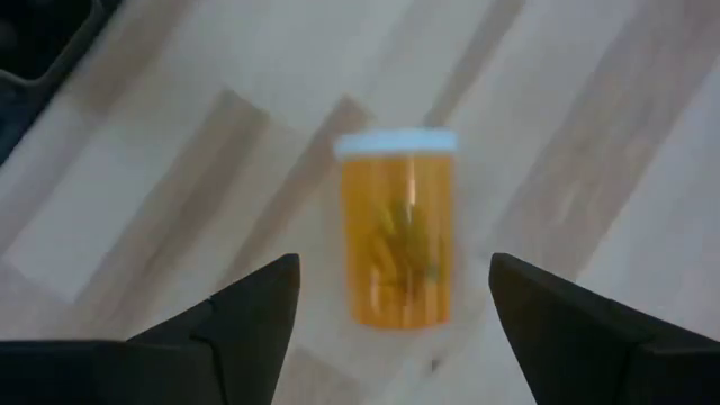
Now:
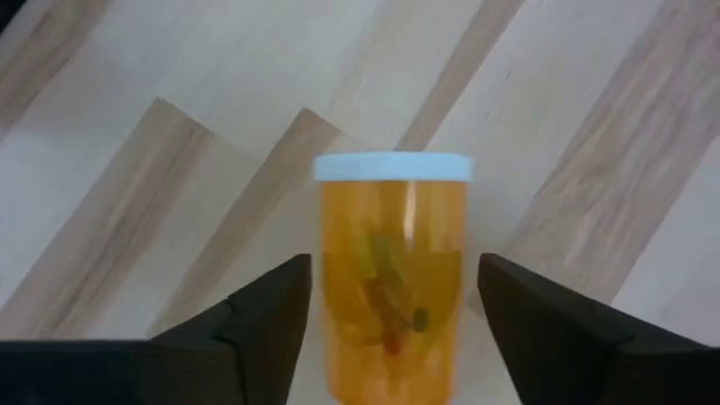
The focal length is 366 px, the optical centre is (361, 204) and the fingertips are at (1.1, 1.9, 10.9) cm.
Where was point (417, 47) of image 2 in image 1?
[434, 46]
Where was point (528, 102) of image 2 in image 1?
[523, 92]
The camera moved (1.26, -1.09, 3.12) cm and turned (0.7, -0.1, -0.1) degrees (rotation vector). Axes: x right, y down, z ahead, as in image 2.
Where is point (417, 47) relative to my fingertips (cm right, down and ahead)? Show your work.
Same point in image 1: (434, 46)
Lens distortion: small
With the camera's turn undone = (434, 46) rotated by (-0.7, 0.1, 0.1) degrees = (435, 51)
Disparity in x = 435 − 417 = 18 px
Pixels from centre = 435 − 361 = 74 px
Depth = (focal length × move right − pixels from centre × move ahead) / disparity = (366 × 1.26 − 74 × 3.12) / 18 = (461.16 − 230.88) / 18 = 230.28 / 18 = 12.8 cm
Right of the camera = (x − centre x) × depth / focal length = (417 − 361) × 12.8 / 366 = 2.0 cm
Down from the camera = (y − centre y) × depth / focal length = (47 − 204) × 12.8 / 366 = -5.5 cm
From the fingertips = (right, down, depth) − fingertips = (2.0, -5.5, 12.8) − (1.1, 1.9, 10.9) = (0.9, -7.4, 1.9) cm
Between the fingers? no
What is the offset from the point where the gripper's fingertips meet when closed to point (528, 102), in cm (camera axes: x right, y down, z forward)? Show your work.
Same point in image 1: (523, 92)
Lens distortion: small
With the camera's turn undone = (523, 92) rotated by (-0.7, 0.1, 0.1) degrees = (523, 97)
Disparity in x = 523 − 528 = -5 px, too small to triangulate
Estimated depth ≈ 13.4 cm
Right of the camera = (x − centre x) × depth / focal length = (528 − 361) × 13.4 / 366 = 6.1 cm
Down from the camera = (y − centre y) × depth / focal length = (102 − 204) × 13.4 / 366 = -3.7 cm
From the fingertips = (right, down, depth) − fingertips = (6.1, -3.7, 13.4) − (1.1, 1.9, 10.9) = (5.0, -5.6, 2.5) cm
Between the fingers? no
